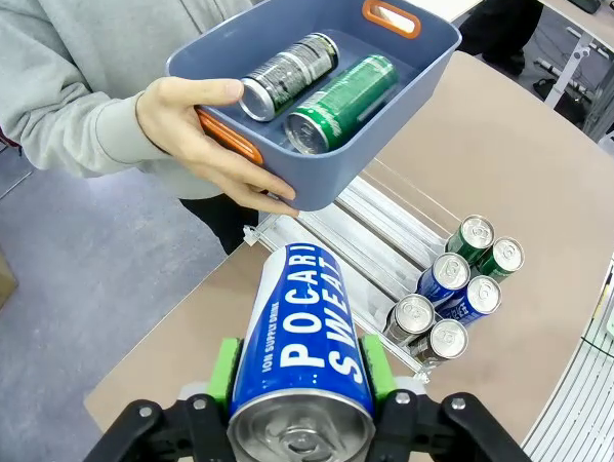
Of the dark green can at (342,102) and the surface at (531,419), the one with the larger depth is the surface at (531,419).
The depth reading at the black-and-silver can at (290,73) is 35cm.
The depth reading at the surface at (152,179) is 178cm.
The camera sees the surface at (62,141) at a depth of 35cm.
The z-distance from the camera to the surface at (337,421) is 10cm.
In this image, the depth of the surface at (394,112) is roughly 33cm.
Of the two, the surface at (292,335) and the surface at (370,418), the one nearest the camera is the surface at (370,418).
